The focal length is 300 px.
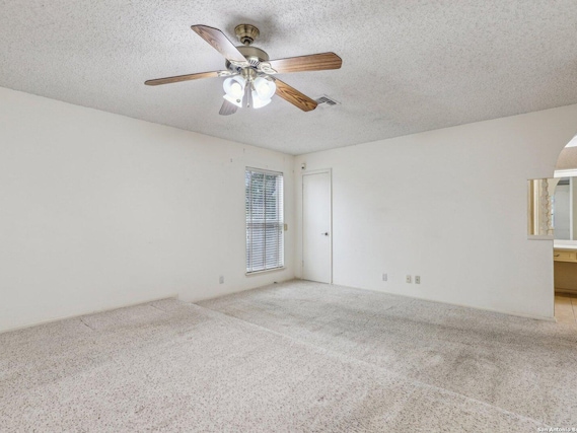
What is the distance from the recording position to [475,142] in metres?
3.77

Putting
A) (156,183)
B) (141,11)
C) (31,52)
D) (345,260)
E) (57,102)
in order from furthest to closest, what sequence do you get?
(345,260)
(156,183)
(57,102)
(31,52)
(141,11)

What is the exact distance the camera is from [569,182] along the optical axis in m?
4.65

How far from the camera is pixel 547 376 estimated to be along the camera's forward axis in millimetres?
2126

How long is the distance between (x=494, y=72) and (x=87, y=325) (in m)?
4.44

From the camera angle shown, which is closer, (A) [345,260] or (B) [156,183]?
(B) [156,183]

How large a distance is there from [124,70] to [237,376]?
258cm

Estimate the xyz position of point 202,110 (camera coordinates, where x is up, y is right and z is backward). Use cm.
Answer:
(121, -97, -341)

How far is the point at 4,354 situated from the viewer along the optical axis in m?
2.45

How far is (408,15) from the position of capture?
5.96 feet

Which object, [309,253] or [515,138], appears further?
[309,253]

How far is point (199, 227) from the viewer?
4.36 metres

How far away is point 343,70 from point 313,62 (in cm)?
82

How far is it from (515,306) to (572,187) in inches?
105

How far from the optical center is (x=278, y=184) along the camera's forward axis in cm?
558

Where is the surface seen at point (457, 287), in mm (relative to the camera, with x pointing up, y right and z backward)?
(-961, 2292, -3925)

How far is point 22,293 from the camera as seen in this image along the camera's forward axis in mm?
3004

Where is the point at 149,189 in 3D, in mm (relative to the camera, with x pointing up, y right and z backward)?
(347, -1764, -3864)

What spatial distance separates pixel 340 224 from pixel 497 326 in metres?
2.66

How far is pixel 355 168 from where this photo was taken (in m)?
4.99

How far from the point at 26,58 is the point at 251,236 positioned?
343 centimetres

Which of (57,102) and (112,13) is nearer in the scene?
(112,13)

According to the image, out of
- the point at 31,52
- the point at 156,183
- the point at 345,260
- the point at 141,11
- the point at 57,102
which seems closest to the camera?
the point at 141,11
